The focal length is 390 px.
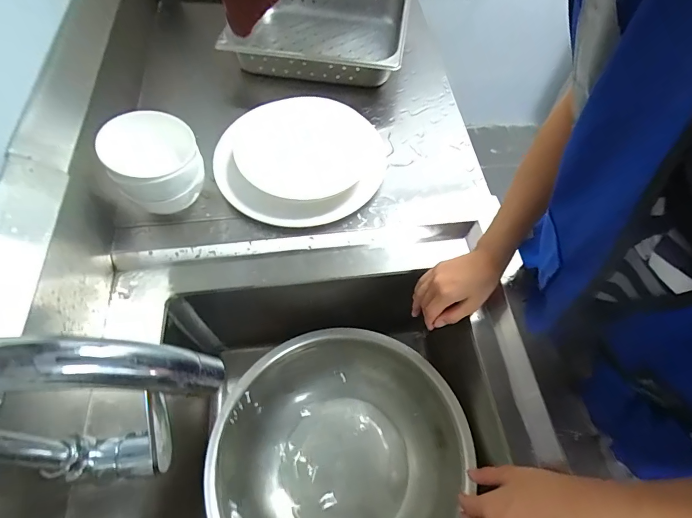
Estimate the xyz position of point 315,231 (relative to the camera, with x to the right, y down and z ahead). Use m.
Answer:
(-0.044, -0.039, 0.553)

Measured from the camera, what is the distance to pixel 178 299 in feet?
1.762

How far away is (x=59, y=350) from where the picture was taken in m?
0.163

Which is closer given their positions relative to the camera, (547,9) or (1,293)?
(1,293)

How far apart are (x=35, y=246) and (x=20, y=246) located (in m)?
0.014

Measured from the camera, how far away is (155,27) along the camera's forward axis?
2.692 ft

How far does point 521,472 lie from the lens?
389 mm

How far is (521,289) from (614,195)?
32.0 cm

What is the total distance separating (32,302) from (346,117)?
0.534 m

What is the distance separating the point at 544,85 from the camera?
1820 millimetres

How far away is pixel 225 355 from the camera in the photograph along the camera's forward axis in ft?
2.436

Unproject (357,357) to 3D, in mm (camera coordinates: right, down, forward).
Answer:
(20, 168, 659)

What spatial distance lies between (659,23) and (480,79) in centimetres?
164.9

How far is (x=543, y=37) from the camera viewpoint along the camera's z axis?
1.630 m

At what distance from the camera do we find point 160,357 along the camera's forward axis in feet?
0.620

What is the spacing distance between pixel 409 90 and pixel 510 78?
123.3 centimetres

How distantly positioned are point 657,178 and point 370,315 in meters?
0.469

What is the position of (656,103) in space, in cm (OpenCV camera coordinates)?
(15.3, -7.7, 19.1)

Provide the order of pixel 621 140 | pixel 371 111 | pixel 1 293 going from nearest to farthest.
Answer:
pixel 621 140 < pixel 1 293 < pixel 371 111

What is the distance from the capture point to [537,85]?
1.806 meters

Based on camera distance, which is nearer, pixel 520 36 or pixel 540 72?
pixel 520 36

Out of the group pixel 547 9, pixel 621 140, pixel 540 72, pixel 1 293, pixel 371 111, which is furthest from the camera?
pixel 540 72

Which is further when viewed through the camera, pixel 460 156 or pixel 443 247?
pixel 460 156
